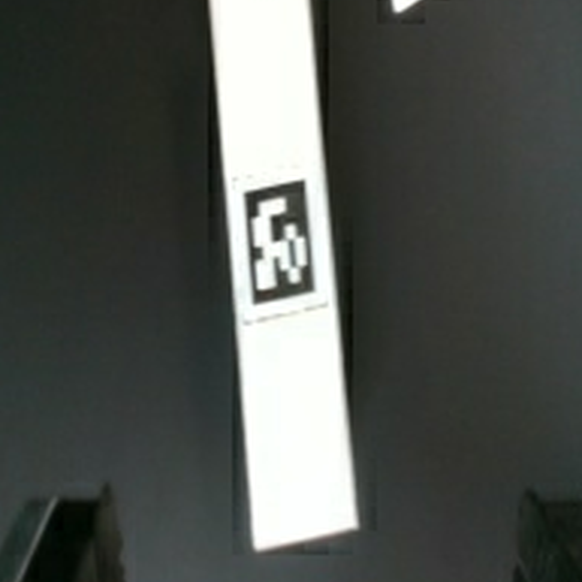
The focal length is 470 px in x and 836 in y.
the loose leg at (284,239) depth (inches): 6
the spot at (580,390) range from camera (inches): 7
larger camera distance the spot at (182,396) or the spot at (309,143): spot at (182,396)
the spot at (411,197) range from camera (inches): 7
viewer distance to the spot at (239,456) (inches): 7
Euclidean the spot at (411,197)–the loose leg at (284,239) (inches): 2
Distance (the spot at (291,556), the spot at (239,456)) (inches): 1
